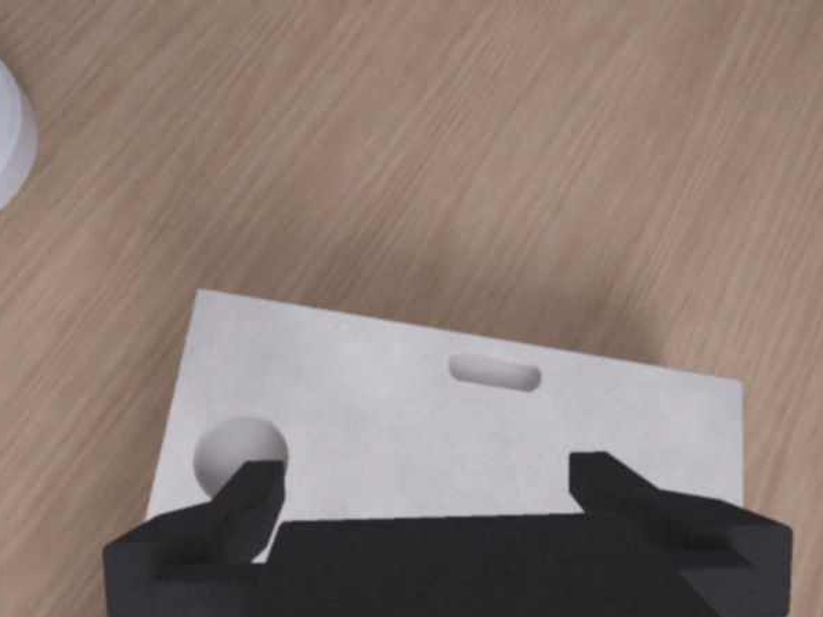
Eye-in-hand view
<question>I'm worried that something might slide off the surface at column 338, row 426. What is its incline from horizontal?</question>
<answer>about 0°</answer>
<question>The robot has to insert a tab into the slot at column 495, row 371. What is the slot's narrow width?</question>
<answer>about 11 mm</answer>
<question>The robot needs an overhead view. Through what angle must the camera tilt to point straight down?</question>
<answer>about 19°</answer>
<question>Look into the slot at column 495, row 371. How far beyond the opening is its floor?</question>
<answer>about 5 mm</answer>
